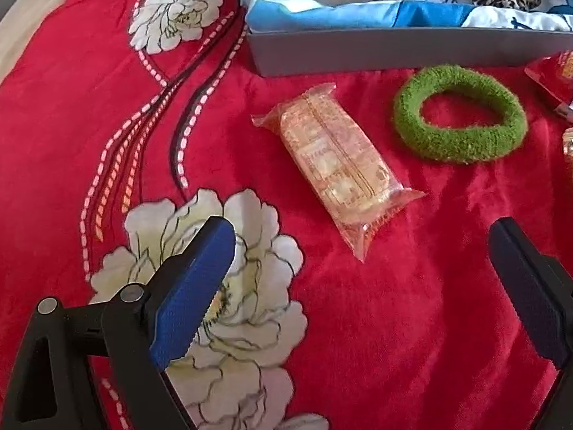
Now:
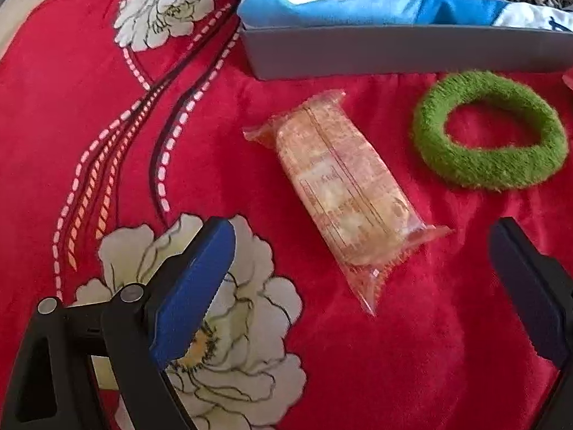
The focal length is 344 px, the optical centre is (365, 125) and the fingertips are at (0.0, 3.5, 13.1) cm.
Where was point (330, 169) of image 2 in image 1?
[325, 145]
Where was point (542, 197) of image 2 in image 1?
[506, 170]
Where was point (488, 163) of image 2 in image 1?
[456, 139]
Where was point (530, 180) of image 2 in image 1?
[493, 153]
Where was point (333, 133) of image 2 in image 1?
[327, 116]
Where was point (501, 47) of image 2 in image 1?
[469, 45]
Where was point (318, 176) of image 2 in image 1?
[315, 150]
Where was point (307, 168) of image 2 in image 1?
[306, 144]
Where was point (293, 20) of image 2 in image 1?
[292, 26]
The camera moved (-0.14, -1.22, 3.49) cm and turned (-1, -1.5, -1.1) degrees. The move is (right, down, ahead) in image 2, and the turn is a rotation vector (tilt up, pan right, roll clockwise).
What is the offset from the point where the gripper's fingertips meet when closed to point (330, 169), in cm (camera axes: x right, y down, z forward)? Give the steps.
Same point in image 1: (325, 145)
Lens distortion: small
Without the rotation = (325, 145) rotated by (1, 1.5, 1.1) degrees = (334, 138)
Parallax in y = 138 − 169 = -31 px
Pixels from centre = 138 − 125 = 13 px
Depth = (focal length × move down − pixels from centre × move ahead) / parallax = (344 × (-1.22) − 13 × 3.49) / (-31) = (-419.68 − 45.37) / (-31) = -465.05 / (-31) = 15.0 cm
Right of the camera = (x − centre x) × depth / focal length = (330 − 365) × 15.0 / 344 = -1.5 cm
Down from the camera = (y − centre y) × depth / focal length = (169 − 125) × 15.0 / 344 = 1.9 cm
From the fingertips = (right, down, depth) − fingertips = (-1.5, 1.9, 15.0) − (0.0, 3.5, 13.1) = (-1.5, -1.6, 1.9) cm
Between the fingers? no
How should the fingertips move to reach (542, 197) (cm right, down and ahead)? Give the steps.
Same point in image 1: (506, 170)
Lens distortion: too large to triangulate
Depth by eye ≈ 15.7 cm
Right of the camera ≈ 9.1 cm
Down from the camera ≈ 3.7 cm
From the fingertips = (right, down, depth) − fingertips = (9.1, 3.7, 15.7) − (0.0, 3.5, 13.1) = (9.1, 0.2, 2.6) cm
Between the fingers? no
